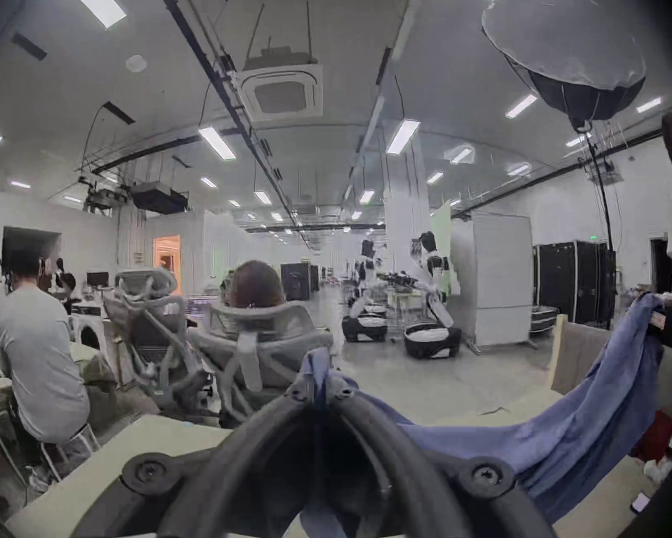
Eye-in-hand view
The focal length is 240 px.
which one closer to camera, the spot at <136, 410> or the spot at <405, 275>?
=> The spot at <136, 410>.
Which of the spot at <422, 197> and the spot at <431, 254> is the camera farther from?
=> The spot at <422, 197>.
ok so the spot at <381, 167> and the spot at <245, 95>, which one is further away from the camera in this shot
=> The spot at <381, 167>.
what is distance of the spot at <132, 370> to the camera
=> 0.88 m.
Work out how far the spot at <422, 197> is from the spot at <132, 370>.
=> 6.22 m.
